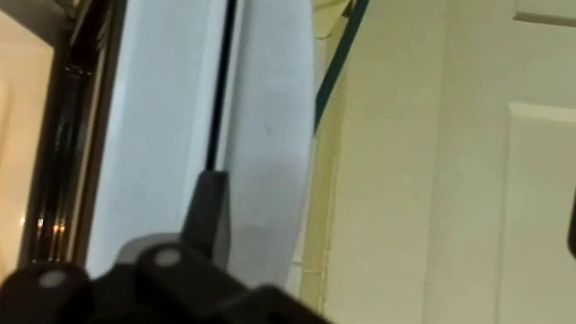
1. what is distance between the spot at <24, 299> and the microwave door at <178, 35>
1) 3 cm
2) 8 cm
3) 5 cm
2
2. Tell me the distance from the camera to the microwave door at <178, 35>.
1) 8 cm
2) 16 cm
2
3. How far does the spot at <389, 9> lie from the point of view of this shot?
1) 20 cm
2) 59 cm
3) 34 cm
2
4. How distant is the spot at <480, 57> from the spot at <365, 120>?
1) 184 cm
2) 18 cm
3) 39 cm
4) 85 cm
2
